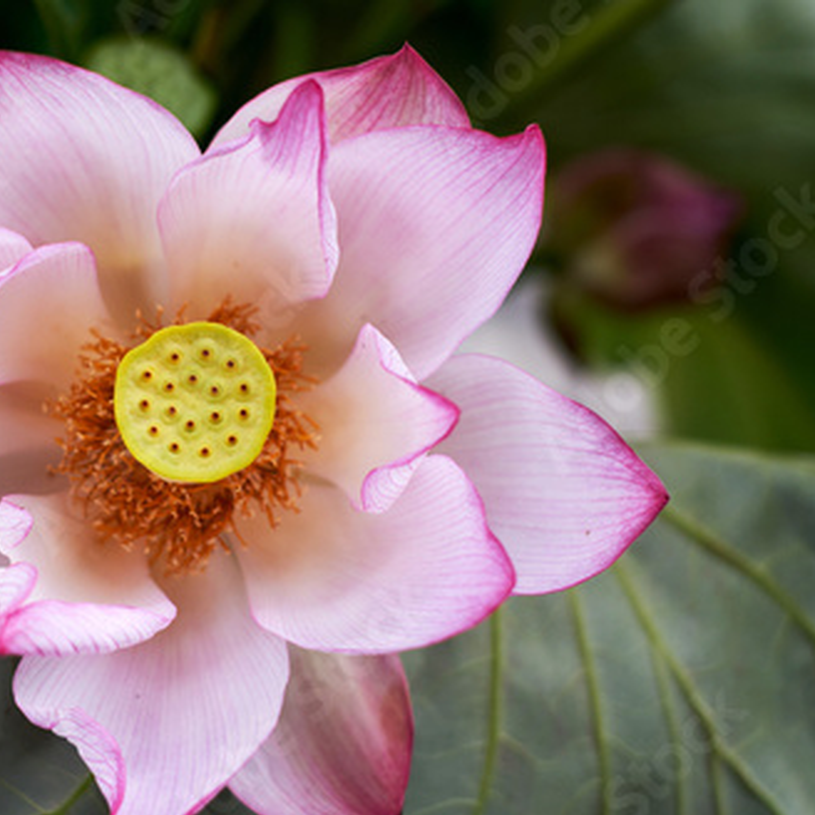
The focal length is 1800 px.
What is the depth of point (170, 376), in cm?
31.9
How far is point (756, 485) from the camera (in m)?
0.37
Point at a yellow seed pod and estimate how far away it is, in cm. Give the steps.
Pixel: (195, 401)
Endpoints: (115, 418), (277, 383)
Apparent size = sqrt((277 - 115)^2 + (418 - 383)^2) = 166 px
Real size: about 2.9 cm
Depth = focal length * real size / apparent size = 1800 * 2.9 / 166 = 31.4 cm
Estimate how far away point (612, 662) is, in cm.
35.2
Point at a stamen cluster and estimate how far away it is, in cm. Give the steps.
Pixel: (165, 500)
Endpoints: (55, 470), (316, 441)
Apparent size = sqrt((316 - 55)^2 + (470 - 441)^2) = 263 px
Real size: about 4.8 cm
Depth = focal length * real size / apparent size = 1800 * 4.8 / 263 = 32.9 cm
